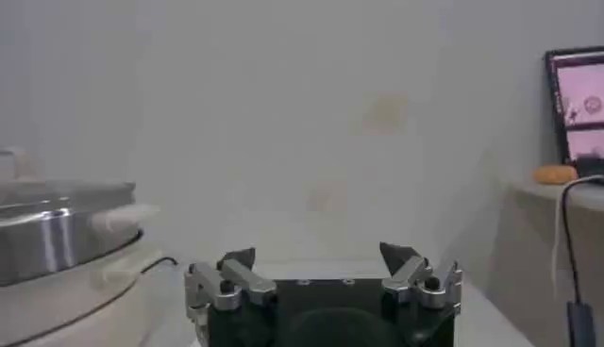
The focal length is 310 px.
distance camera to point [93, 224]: 14 inches
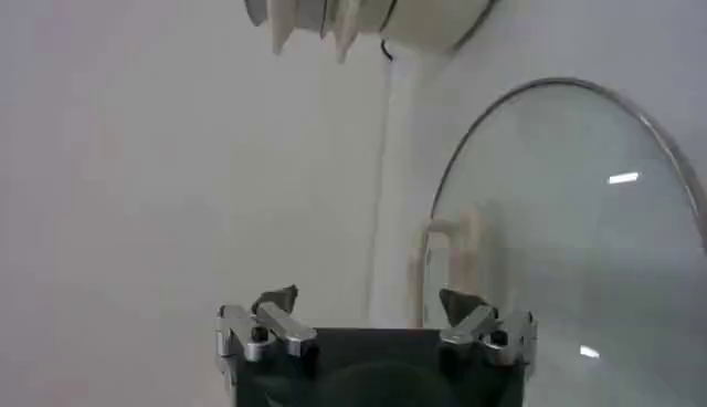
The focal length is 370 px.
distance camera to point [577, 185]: 9 inches
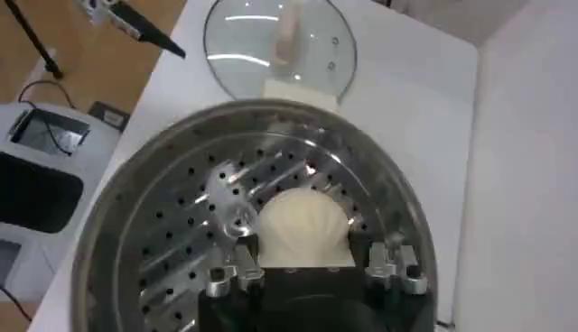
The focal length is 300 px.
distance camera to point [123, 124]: 44 inches
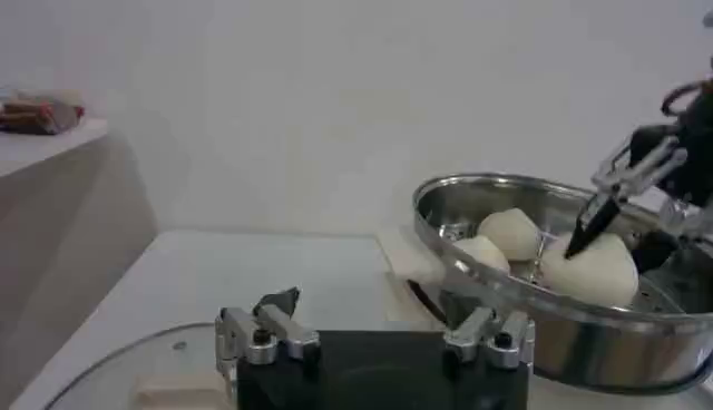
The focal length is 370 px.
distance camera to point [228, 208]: 29 inches
